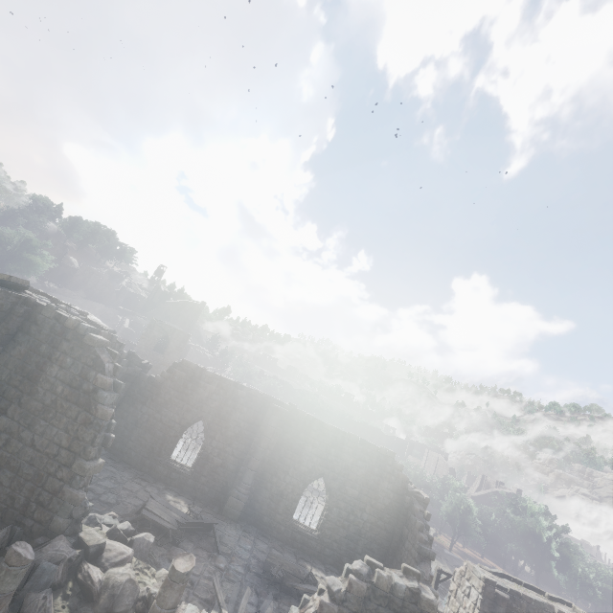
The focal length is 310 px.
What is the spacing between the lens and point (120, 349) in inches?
701

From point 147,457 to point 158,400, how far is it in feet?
10.8

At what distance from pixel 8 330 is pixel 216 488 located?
13.6m

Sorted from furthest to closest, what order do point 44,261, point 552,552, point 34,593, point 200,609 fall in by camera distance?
point 44,261
point 552,552
point 200,609
point 34,593

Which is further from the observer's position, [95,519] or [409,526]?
[409,526]

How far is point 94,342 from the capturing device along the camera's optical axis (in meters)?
10.9

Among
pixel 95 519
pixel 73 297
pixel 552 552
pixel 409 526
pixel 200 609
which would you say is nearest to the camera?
pixel 200 609

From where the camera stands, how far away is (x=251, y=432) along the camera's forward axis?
63.1ft

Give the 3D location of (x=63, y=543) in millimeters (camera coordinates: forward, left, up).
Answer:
(9000, 7130, -6961)

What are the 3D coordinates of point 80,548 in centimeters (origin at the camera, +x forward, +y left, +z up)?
(953, 701, -752)

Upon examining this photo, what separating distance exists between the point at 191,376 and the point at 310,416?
322 inches

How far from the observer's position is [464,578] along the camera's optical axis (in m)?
17.6

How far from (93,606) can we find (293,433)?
39.4ft

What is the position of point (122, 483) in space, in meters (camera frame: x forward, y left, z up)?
(16.14, 9.71, -9.31)

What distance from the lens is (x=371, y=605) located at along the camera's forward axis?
9.02 m

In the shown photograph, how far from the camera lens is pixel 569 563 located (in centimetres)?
4603

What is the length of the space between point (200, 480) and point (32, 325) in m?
12.7

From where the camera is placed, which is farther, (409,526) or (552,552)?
(552,552)

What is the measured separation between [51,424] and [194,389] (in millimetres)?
9812

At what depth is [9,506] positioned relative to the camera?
31.3 ft

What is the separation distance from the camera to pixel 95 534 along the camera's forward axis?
9.89m

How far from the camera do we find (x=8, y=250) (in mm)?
55438

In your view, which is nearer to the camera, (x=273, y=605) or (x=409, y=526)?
(x=273, y=605)
